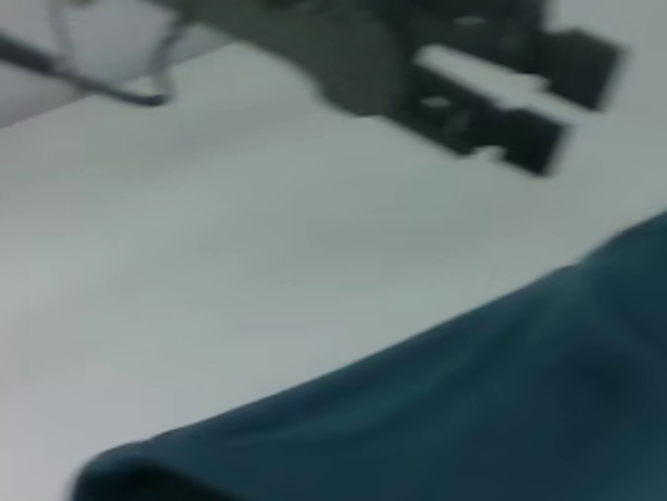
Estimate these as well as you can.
Query: Give me the depth of the spot at <561, 294>. Give it in mm. Tell me briefly.
Result: It's 537 mm away.
Query: Which is further into the scene, the spot at <349, 384> or the spot at <3, 116>? Tell me briefly.
Result: The spot at <3, 116> is further away.
Query: Tell me the distance from the viewpoint to the spot at <416, 495>. Give it in mm. Tell me briefly.
Result: Depth: 459 mm.
Query: Please compare the spot at <351, 218> and the spot at <255, 407> and say which is nearer to the camera. Tell me briefly.
Result: the spot at <255, 407>
Query: From where this photo was taken, how far away is the spot at <211, 333>? Give it in mm. Tell me briefly.
Result: It's about 588 mm away.
Query: Could you tell me how far apart the spot at <3, 116> and the spot at <351, 218> really are? Give it in mm. Tell me briefly.
Result: 323 mm or so.
